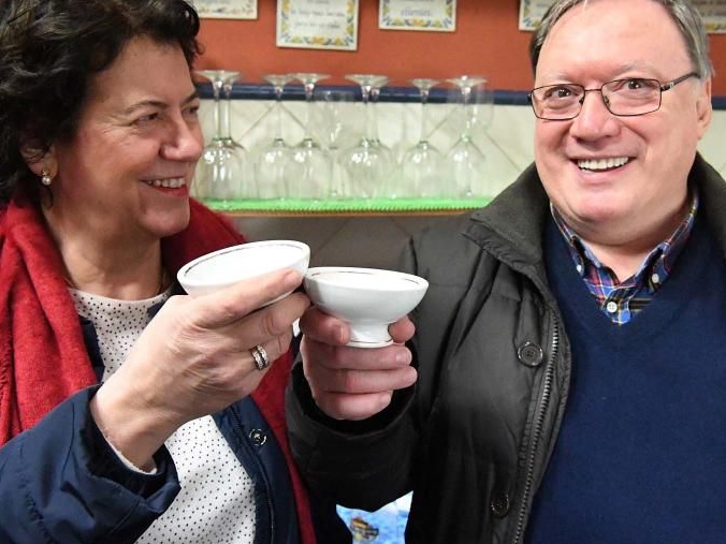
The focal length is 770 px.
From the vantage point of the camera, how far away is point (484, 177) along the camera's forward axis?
2125mm

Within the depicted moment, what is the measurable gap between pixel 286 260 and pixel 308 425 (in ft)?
1.06

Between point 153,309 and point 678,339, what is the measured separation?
0.76m

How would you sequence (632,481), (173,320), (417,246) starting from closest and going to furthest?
(173,320)
(632,481)
(417,246)

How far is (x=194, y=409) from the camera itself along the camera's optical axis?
2.58 ft

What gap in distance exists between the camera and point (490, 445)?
104 cm

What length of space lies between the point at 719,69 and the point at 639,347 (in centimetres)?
153

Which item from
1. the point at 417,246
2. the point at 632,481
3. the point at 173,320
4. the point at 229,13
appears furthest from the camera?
the point at 229,13

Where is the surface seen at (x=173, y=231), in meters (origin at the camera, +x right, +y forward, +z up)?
(-0.27, 1.13, 0.06)

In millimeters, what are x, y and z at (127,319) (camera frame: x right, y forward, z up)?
(-345, 1149, -69)

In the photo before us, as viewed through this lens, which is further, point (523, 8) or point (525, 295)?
point (523, 8)

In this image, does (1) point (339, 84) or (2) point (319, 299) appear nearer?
(2) point (319, 299)

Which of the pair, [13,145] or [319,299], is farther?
[13,145]

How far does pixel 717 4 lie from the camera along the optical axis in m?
2.21

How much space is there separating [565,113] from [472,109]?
2.90 feet

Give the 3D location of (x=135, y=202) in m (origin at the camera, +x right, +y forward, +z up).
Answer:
(-0.32, 1.10, 0.10)

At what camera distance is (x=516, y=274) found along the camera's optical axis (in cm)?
112

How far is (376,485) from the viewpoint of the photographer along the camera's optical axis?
3.40ft

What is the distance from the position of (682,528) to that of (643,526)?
5 cm

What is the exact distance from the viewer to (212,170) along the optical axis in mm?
1794

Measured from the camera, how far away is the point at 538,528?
1.03m

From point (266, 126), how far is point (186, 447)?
3.56ft

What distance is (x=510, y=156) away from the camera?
6.98ft
